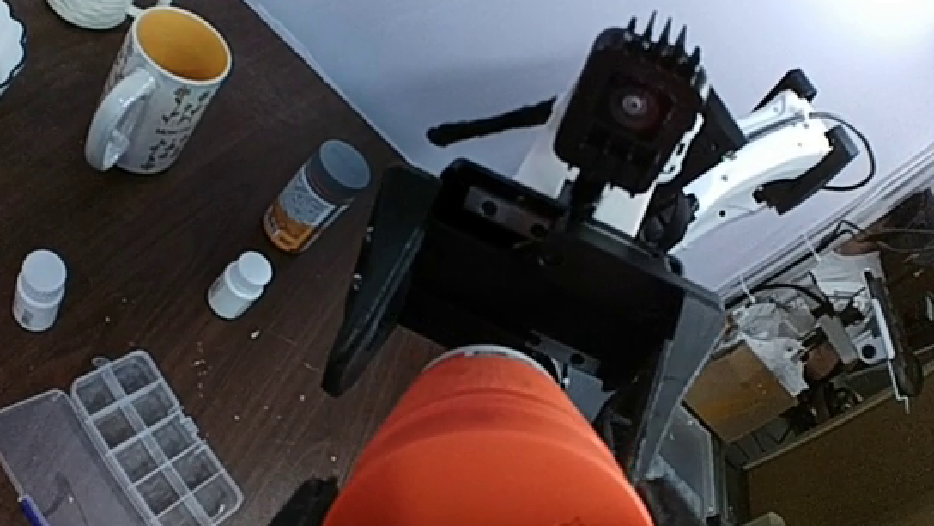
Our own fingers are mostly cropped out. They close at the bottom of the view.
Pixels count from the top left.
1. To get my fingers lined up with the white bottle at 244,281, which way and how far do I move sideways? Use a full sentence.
The off-center distance of the white bottle at 244,281 from the gripper centerline is 7.0 in to the left.
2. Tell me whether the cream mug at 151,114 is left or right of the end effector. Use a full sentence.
Measured against the claw, the cream mug at 151,114 lies left.
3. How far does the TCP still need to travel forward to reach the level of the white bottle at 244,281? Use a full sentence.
The fingertips would come level with the white bottle at 244,281 after a forward move of 11.1 in.
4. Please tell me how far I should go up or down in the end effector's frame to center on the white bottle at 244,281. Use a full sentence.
The gripper's vertical error to the white bottle at 244,281, expressed in its own frame, is 4.9 in down.
